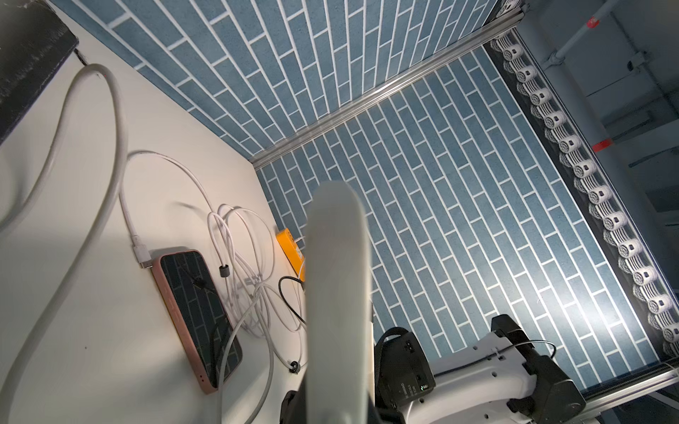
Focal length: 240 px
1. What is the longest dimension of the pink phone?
12.9 cm
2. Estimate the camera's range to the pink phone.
26.2 cm
